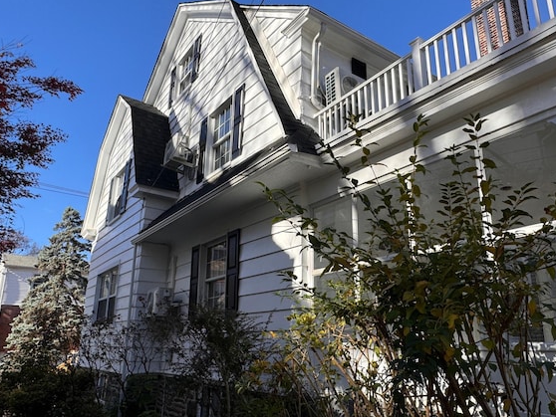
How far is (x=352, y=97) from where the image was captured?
537 centimetres

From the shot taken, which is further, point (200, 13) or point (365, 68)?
point (200, 13)

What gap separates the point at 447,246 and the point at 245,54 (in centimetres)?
649

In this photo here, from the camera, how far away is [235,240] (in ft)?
22.9

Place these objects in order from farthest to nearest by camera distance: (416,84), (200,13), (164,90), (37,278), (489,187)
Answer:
1. (37,278)
2. (164,90)
3. (200,13)
4. (416,84)
5. (489,187)

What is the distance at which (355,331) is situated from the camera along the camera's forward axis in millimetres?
3146

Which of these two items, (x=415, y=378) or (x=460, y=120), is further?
(x=460, y=120)

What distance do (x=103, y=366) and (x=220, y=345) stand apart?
603 cm

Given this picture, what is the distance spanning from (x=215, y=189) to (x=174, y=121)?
517 centimetres

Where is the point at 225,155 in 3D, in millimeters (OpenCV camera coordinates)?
(-1038, -1050, 8133)

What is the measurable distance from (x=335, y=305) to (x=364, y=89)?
3520 millimetres

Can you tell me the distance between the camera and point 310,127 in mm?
6074

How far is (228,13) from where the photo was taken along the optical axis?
871cm

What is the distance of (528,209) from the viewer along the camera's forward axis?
399 centimetres

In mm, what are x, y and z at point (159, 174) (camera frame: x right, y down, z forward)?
(-2783, -798, 9672)

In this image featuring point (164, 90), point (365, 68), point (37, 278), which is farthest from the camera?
point (37, 278)

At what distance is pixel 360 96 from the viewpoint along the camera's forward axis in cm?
530

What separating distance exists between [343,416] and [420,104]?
10.8 ft

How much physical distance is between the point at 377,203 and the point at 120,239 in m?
7.65

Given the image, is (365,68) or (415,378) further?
(365,68)

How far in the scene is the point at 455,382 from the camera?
188 cm

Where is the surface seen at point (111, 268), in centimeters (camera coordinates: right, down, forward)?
(-433, 156, 1062)

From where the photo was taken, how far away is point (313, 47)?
664cm
